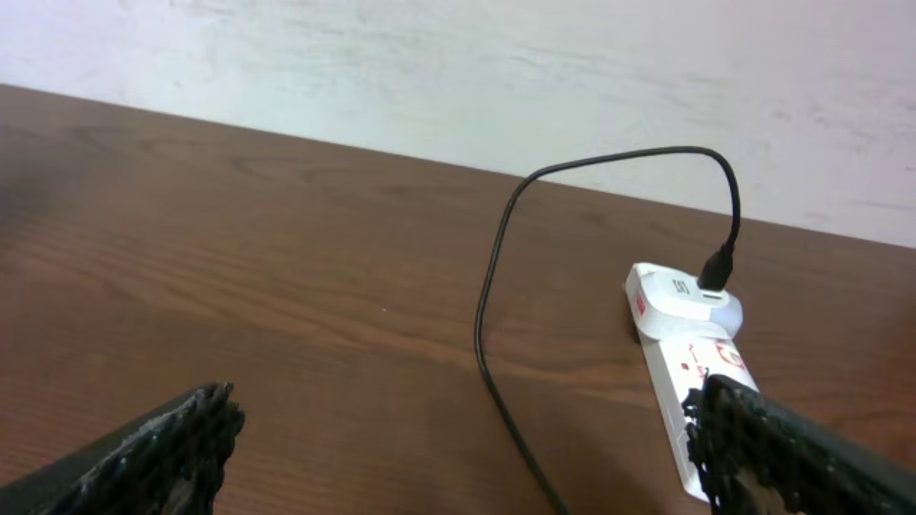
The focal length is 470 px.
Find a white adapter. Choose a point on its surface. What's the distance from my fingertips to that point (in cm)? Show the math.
Where the fingertips would meet: at (452, 425), depth ≈ 9.5 cm
White adapter: at (689, 316), depth ≈ 31.8 cm
Forward = object depth − fingertip depth = 31.8 − 9.5 = 22.3 cm
Right of the fingertips ≈ 16.2 cm
Down from the fingertips ≈ 0.8 cm
Distance = √(forward² + right² + down²) = √(22.3² + 16.2² + 0.8²) = 27.6 cm
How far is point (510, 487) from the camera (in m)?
0.245
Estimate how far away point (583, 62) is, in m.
0.536
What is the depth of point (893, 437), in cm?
31.3
